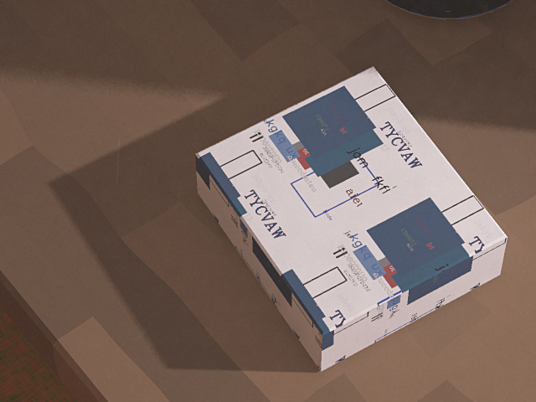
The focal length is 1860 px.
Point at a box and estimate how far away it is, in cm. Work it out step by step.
Location: (349, 216)
Endpoints: (281, 111), (422, 316)
Apparent size = sqrt((422 - 281)^2 + (316 - 111)^2) = 249 px
Actual size: about 8.7 cm
Depth = focal length * actual size / apparent size = 1860 * 8.7 / 249 = 65.0 cm
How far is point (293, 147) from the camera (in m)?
0.644
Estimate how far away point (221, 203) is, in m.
0.642
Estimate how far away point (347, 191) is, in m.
0.634
